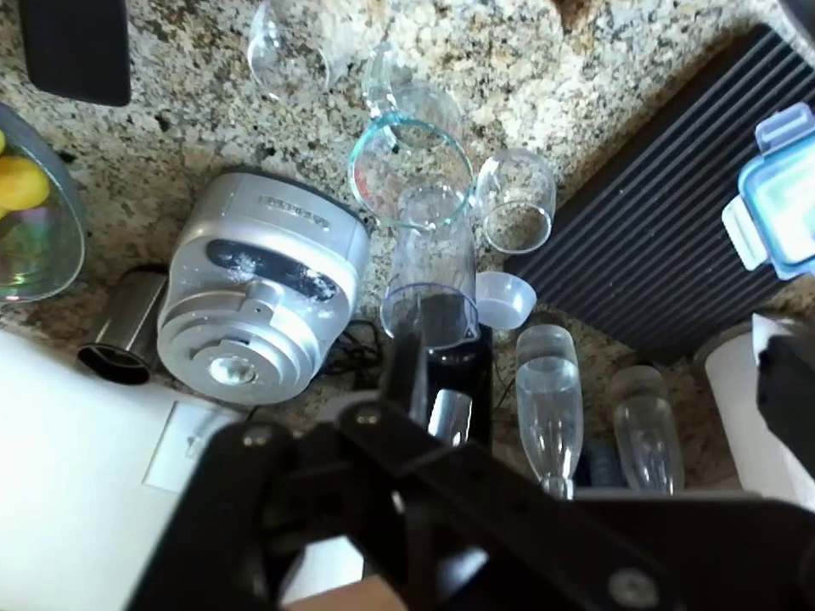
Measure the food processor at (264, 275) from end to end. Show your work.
Real span ≈ 27.2 cm
Opposite edges: (201, 394), (311, 190)
Apparent span = sqrt((311 - 201)^2 + (394 - 190)^2) = 232 px
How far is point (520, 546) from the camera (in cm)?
7.7
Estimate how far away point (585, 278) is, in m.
0.803
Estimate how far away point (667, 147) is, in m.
0.667
